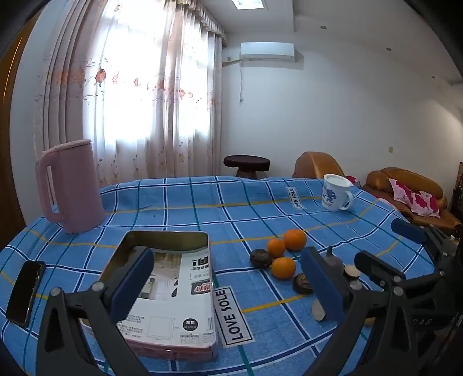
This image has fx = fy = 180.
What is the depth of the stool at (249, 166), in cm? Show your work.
Actual size ≈ 58.4 cm
Edges: (223, 163), (268, 169)
Apparent size = √((268 - 223)² + (169 - 163)²) = 45 px
Distance = focal length · actual size / apparent size = 180 · 58.4 / 45 = 233.6 cm
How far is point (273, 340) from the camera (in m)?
0.151
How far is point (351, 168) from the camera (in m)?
2.203
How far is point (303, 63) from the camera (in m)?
1.879
